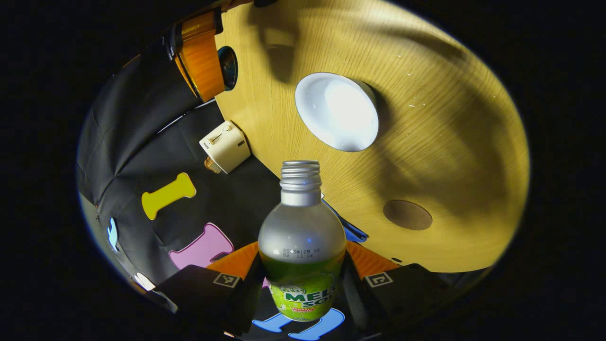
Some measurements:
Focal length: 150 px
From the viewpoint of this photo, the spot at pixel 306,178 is 9.5 cm away.
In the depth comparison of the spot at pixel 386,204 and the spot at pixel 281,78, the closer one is the spot at pixel 281,78.
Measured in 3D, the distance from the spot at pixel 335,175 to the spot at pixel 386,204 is 14.2 cm.
